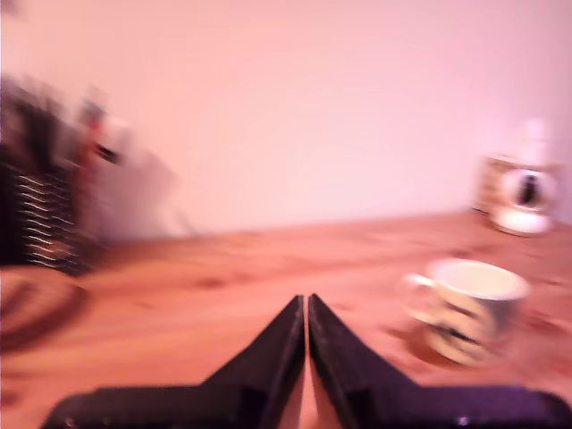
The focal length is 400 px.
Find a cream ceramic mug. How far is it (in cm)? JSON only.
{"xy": [479, 295], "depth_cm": 37.8}
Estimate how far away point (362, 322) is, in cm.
47.2
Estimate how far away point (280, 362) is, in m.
0.085
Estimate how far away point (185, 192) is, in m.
0.733
